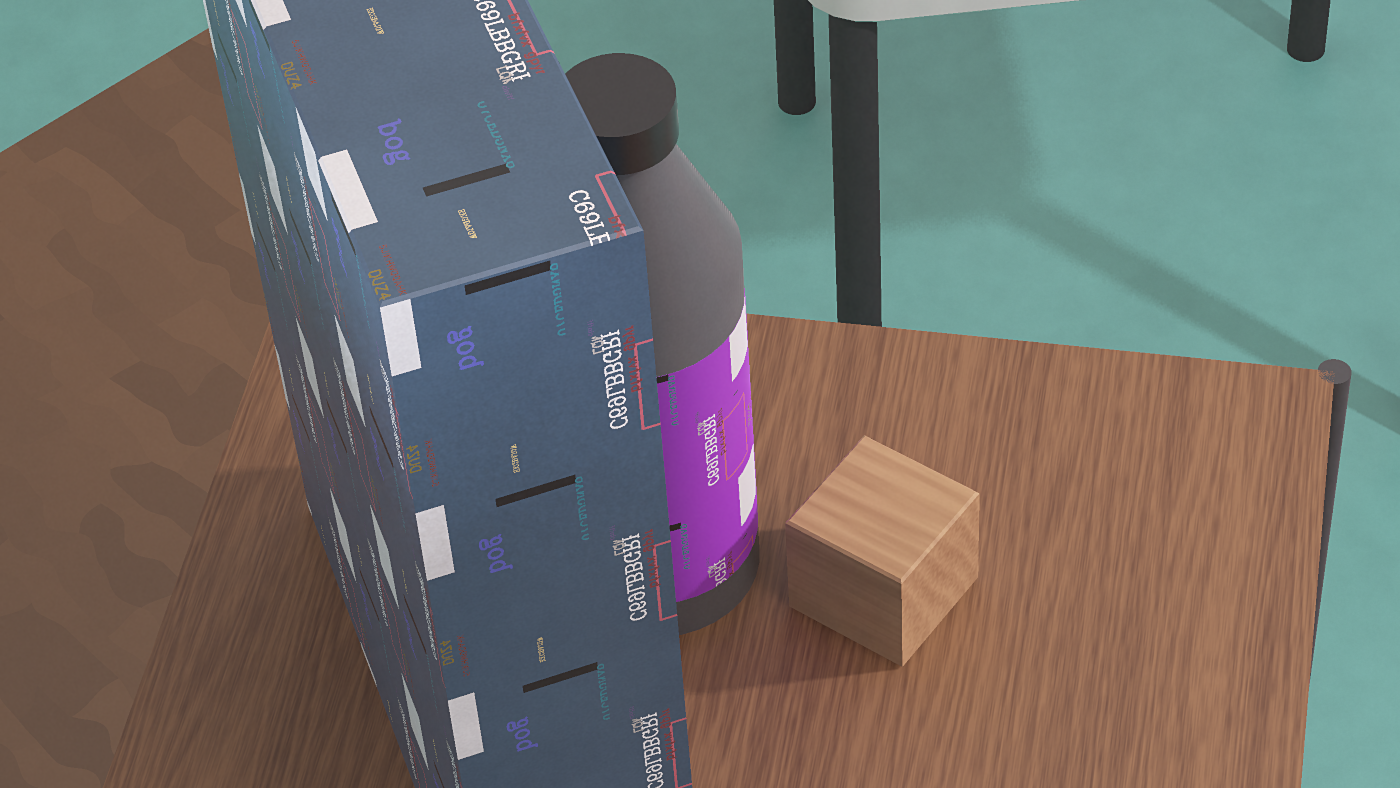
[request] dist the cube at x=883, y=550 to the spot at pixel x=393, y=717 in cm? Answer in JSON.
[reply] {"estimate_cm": 13.9}
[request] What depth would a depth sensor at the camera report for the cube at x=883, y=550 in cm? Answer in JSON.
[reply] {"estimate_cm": 93.3}
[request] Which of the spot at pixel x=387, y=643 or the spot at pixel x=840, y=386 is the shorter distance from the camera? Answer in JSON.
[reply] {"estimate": "spot at pixel x=387, y=643"}
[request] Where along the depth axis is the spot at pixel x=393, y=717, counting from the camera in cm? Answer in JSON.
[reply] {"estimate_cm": 93.4}
